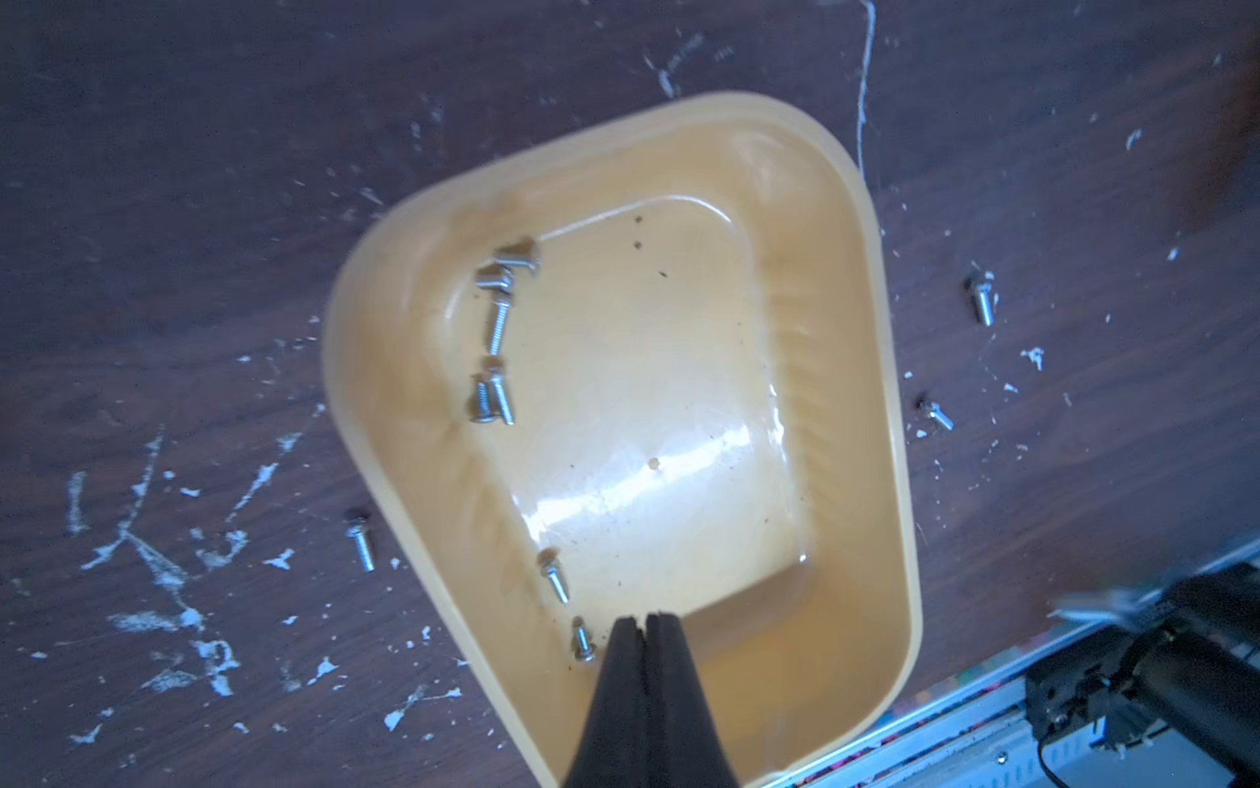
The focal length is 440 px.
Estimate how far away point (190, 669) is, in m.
0.196
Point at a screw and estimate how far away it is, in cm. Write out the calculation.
Location: (356, 532)
Opposite edges: (354, 521), (365, 570)
Size in the image = √((365 - 354)² + (570 - 521)²) = 50 px
Physical size ≈ 2.2 cm
Distance = focal length · physical size / size in the image = 440 · 2.2 / 50 = 19.4 cm
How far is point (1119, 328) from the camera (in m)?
0.248
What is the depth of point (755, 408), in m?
0.213
